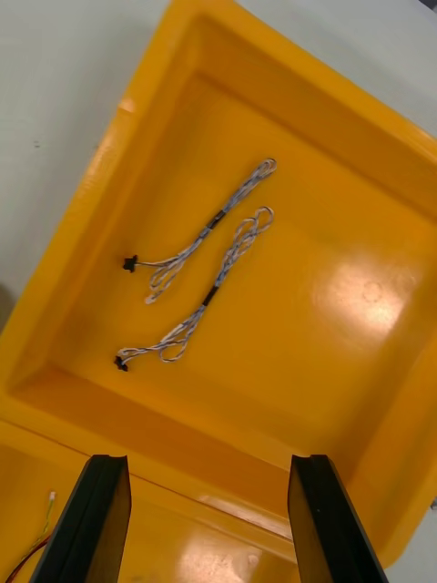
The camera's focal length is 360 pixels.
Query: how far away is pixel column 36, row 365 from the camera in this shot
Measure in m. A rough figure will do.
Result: About 0.28 m from the camera.
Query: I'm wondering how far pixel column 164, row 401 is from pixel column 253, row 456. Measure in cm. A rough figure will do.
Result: Somewhere around 10 cm.
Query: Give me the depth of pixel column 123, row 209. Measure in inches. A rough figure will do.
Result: 11 in.
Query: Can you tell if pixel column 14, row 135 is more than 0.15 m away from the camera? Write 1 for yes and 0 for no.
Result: 1
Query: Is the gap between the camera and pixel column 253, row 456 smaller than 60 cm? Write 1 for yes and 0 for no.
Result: 1
